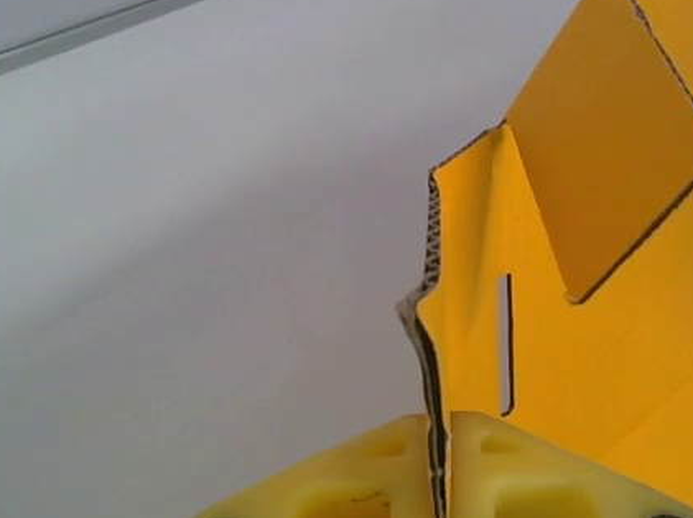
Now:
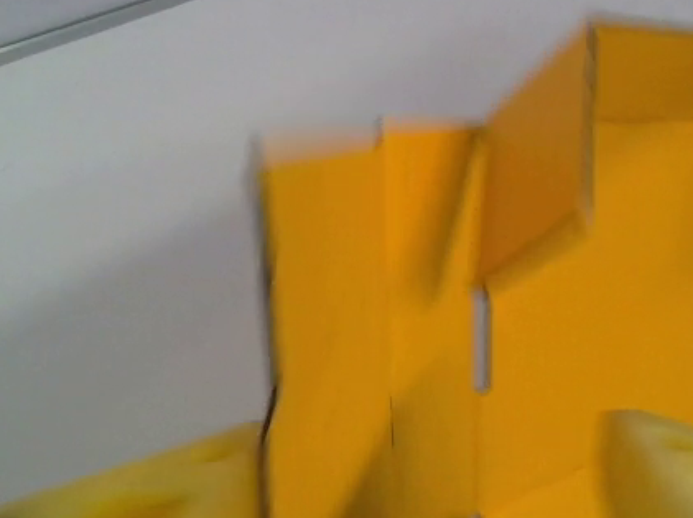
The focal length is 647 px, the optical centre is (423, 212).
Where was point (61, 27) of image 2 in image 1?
[57, 33]
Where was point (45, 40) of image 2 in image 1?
[41, 47]
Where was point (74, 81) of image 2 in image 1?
[73, 89]
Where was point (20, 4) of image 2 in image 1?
[16, 11]
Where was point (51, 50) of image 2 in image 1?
[49, 57]
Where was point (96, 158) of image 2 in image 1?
[98, 168]
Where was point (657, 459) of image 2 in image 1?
on the gripper
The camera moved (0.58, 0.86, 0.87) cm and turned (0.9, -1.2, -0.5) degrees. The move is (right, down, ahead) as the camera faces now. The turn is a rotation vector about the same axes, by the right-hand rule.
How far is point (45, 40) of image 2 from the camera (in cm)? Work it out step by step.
Match in image 1: (41, 47)
Lens distortion: small
Corrected for the turn = (41, 47) rotated by (-0.9, 1.2, 0.5) degrees = (62, 56)
Disparity in x = 62 - 45 = 17 px
Pixels from centre = 62 - 423 = -361 px
Depth = (focal length * move right - pixels from centre * move ahead) / disparity = (647 * 0.58 - (-361) * 0.87) / 17 = (375.26 - (-314.07)) / 17 = 689.33 / 17 = 40.5 cm
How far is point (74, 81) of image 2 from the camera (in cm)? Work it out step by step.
Match in image 1: (73, 89)
Lens distortion: small
Corrected for the turn = (73, 89) rotated by (-0.9, 1.2, 0.5) degrees = (92, 98)
Disparity in x = 92 - 74 = 18 px
Pixels from centre = 92 - 423 = -331 px
Depth = (focal length * move right - pixels from centre * move ahead) / disparity = (647 * 0.58 - (-331) * 0.87) / 18 = (375.26 - (-287.97)) / 18 = 663.23 / 18 = 36.8 cm
